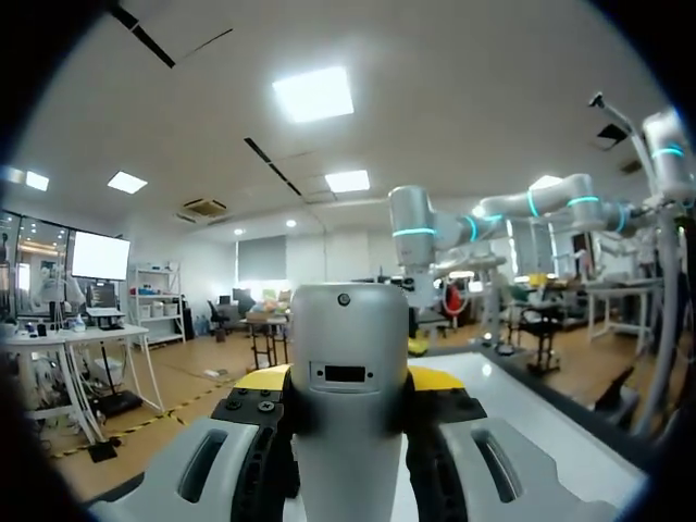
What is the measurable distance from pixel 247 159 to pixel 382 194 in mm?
2362

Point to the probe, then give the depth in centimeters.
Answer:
(350, 425), 7.1 centimeters

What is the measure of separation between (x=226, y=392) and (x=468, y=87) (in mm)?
3755

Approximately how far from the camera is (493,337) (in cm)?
201.5

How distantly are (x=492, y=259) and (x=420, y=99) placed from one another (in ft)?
5.424

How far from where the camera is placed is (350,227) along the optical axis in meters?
5.243

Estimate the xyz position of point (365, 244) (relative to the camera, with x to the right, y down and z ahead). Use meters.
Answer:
(0.282, -0.564, 5.183)

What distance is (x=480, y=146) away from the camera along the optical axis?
2310mm

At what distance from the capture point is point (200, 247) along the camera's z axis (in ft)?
15.267

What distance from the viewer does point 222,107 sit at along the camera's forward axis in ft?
4.810

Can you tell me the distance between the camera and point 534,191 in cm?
59.0

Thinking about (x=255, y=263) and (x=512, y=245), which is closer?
(x=512, y=245)

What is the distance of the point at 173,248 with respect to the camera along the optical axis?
3887 mm

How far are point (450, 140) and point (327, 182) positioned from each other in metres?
1.893

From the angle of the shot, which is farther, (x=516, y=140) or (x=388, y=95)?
(x=516, y=140)

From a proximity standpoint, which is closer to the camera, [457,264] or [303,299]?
[303,299]

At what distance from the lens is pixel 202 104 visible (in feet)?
4.412

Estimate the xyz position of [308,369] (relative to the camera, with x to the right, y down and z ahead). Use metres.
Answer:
(-0.016, 0.036, 0.077)
